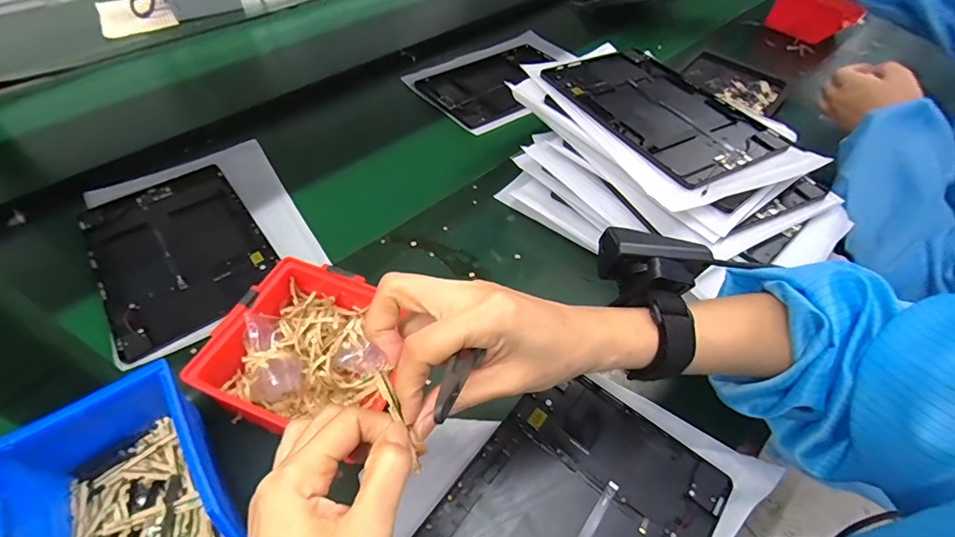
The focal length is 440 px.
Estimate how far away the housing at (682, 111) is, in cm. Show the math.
Opposite edges: (541, 75), (791, 144)
Actual size ~ 29.2 cm
Apparent size = sqrt((791 - 541)**2 + (144 - 75)**2) = 259 px
Distance = focal length * actual size / apparent size = 440 * 29.2 / 259 = 49.6 cm
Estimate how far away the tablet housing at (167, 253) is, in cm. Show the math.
Opposite edges: (105, 313), (274, 250)
Actual size ~ 19.4 cm
Apparent size = sqrt((274 - 105)**2 + (313 - 250)**2) = 180 px
Distance = focal length * actual size / apparent size = 440 * 19.4 / 180 = 47.4 cm
